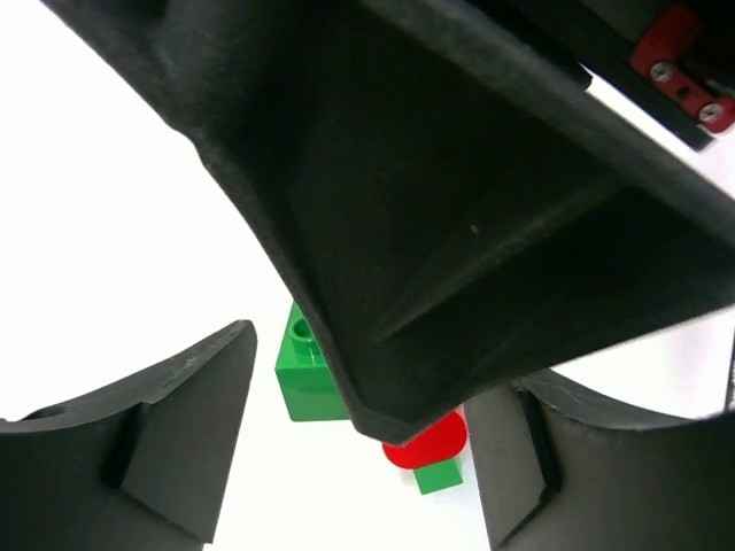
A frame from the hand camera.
Approach-axis distance from fingertips to the attached green brick @ (442, 475), please.
0.5 in

Is the attached green brick @ (442, 475) positioned to the left or right of the gripper in this frame?
Right

How far away is the green lego @ (310, 385) from the hand's fingertips?
2.0 in

